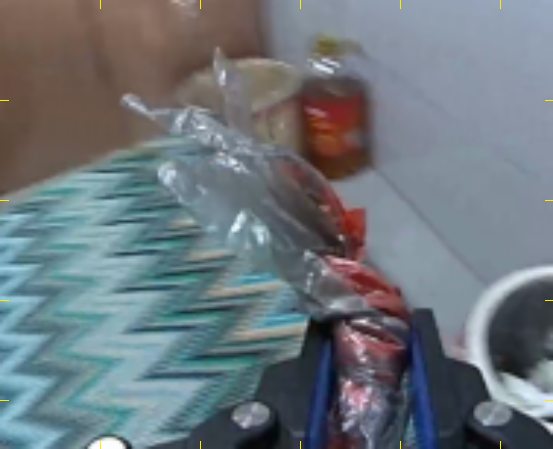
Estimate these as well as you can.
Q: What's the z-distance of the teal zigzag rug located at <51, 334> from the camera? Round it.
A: 34 cm
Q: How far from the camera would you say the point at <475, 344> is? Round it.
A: 49 cm
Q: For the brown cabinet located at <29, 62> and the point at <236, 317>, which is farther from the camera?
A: The brown cabinet located at <29, 62>
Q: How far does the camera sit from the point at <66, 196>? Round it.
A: 47 cm
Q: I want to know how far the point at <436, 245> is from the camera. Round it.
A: 99 cm
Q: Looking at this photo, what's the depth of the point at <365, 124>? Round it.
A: 114 cm
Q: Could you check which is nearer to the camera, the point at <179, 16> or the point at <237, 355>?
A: The point at <237, 355>
